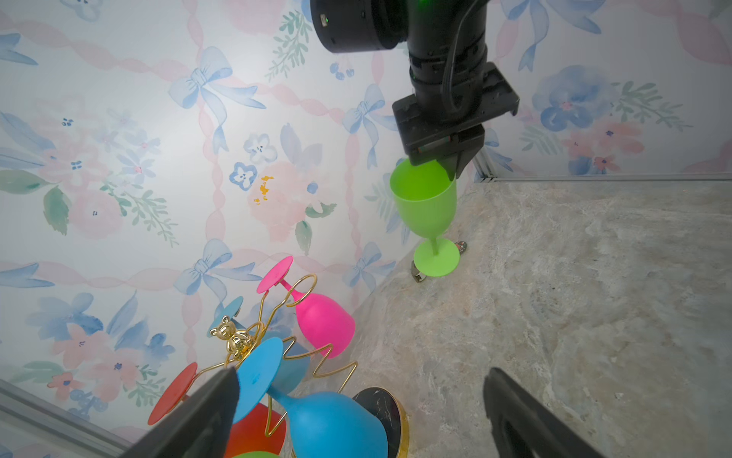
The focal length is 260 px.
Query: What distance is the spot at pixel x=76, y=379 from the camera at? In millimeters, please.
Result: 557
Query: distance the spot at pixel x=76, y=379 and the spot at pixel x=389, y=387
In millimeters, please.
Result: 679
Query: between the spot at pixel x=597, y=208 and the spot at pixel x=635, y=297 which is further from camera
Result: spot at pixel x=597, y=208
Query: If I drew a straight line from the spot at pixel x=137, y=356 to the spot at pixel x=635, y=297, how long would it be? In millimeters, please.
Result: 957
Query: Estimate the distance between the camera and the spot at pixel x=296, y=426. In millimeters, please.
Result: 254
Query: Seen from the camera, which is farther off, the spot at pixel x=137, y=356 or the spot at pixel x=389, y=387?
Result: spot at pixel x=137, y=356
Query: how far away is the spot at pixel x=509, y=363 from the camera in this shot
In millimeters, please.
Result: 406
